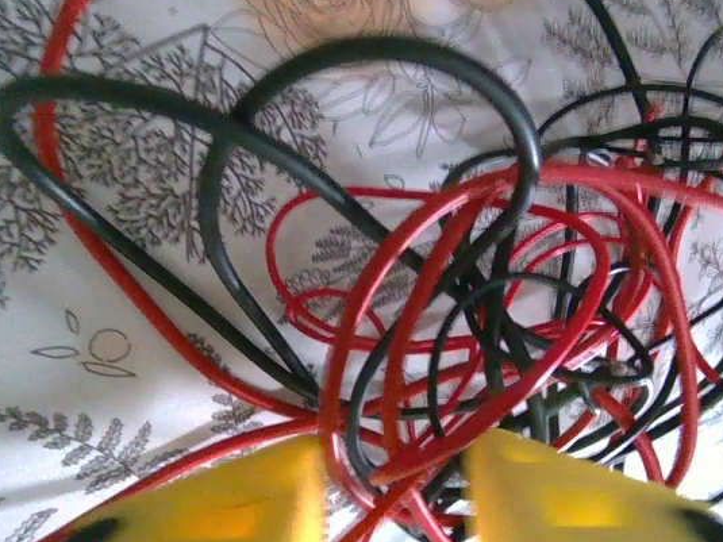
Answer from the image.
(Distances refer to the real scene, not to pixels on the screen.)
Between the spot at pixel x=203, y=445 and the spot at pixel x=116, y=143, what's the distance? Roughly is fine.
68 millimetres.
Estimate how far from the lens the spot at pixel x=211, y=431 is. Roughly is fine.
121 millimetres.
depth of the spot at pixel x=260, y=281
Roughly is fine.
119 millimetres.
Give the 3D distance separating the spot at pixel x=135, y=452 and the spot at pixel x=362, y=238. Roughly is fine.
69 millimetres.
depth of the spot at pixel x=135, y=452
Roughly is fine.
116 millimetres.
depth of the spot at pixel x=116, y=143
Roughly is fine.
105 millimetres.
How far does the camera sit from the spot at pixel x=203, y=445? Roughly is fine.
121 millimetres.
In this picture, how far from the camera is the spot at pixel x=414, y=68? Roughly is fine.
123 millimetres.
